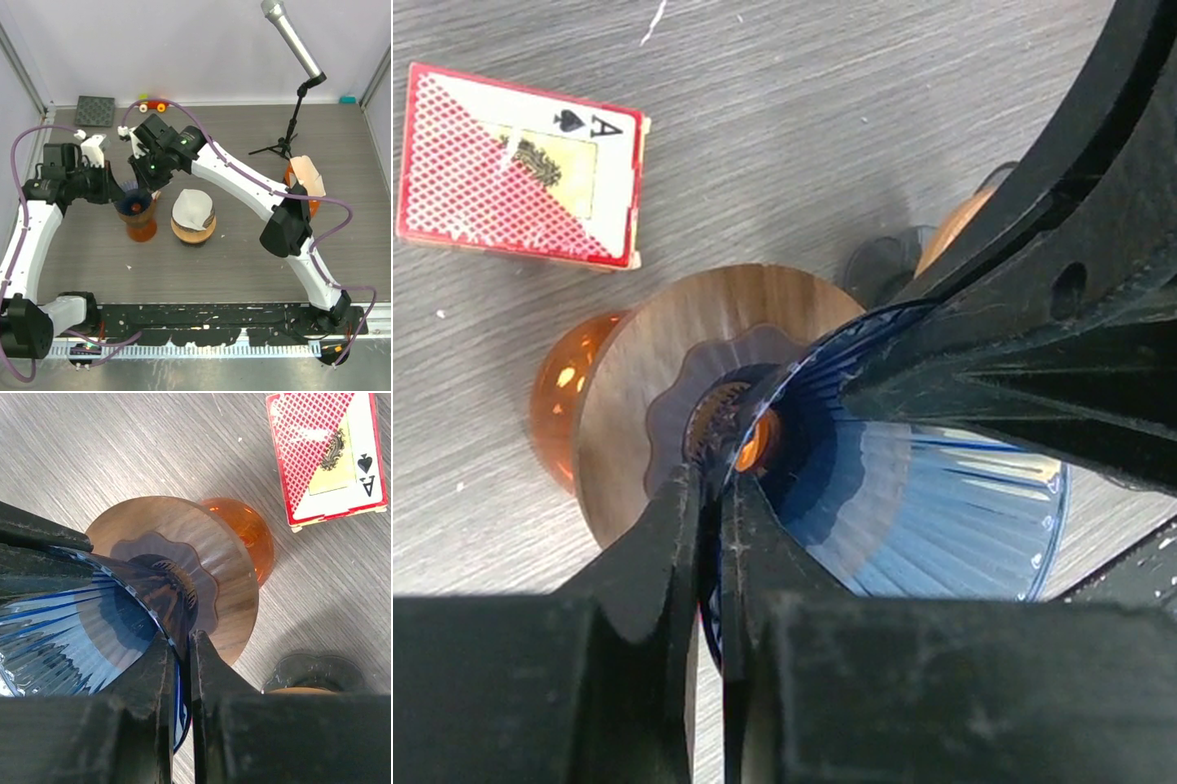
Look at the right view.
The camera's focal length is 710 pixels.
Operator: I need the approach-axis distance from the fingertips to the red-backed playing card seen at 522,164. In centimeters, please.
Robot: About 16.7 cm.
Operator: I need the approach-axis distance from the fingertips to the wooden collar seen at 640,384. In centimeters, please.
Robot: About 3.4 cm.
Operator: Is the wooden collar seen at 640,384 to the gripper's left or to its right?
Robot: For the wooden collar seen at 640,384, it's left.
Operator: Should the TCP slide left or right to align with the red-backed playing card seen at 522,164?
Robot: Left, judging by the image.
